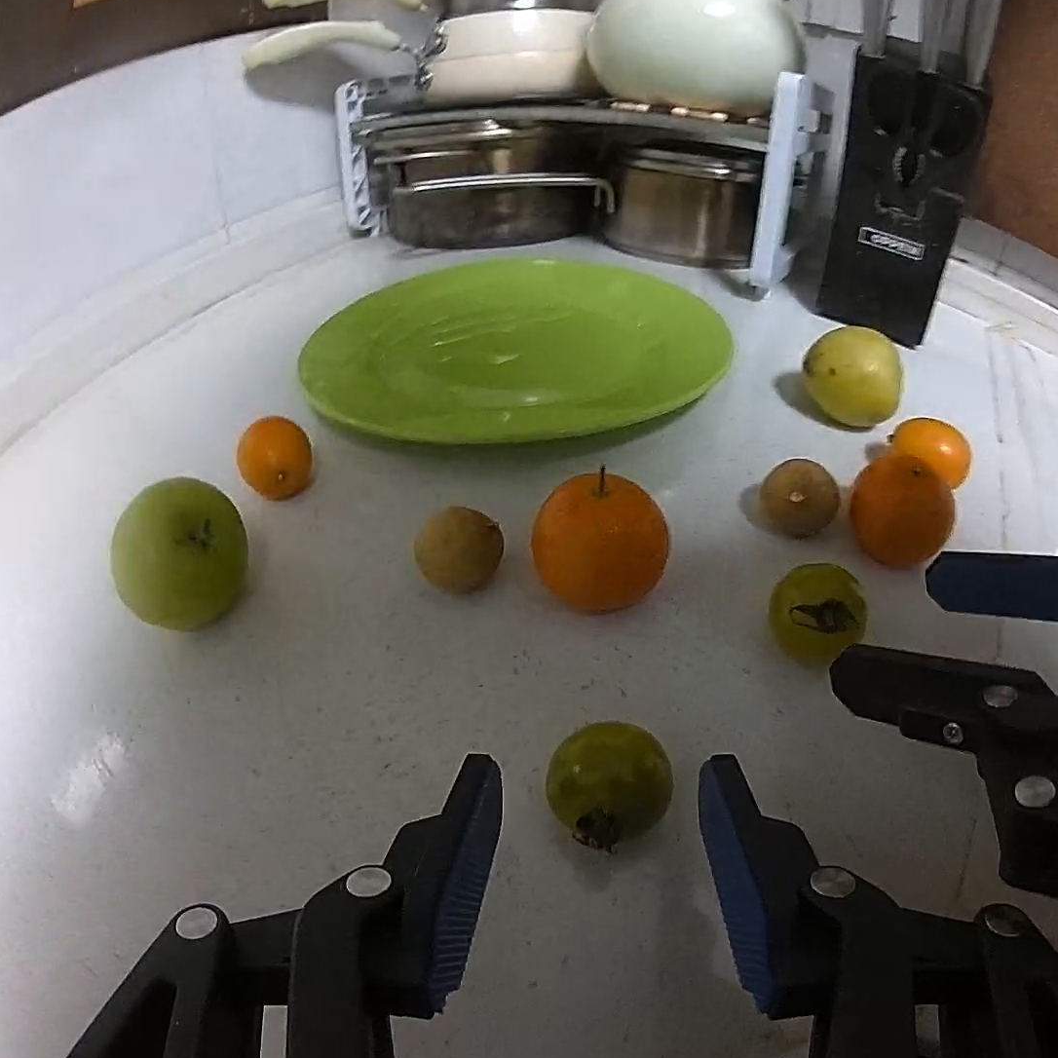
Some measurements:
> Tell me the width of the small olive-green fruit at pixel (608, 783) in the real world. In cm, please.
The small olive-green fruit at pixel (608, 783): about 2.9cm.
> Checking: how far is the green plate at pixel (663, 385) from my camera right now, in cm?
Its depth is about 25.0cm.
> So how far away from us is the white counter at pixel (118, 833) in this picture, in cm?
It's roughly 12.6cm from the lens.
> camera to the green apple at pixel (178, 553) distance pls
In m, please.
About 0.147m from the camera.
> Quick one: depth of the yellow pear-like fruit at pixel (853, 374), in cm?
23.5cm, roughly.
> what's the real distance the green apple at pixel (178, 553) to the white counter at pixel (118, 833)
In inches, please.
The distance is about 3.4in.
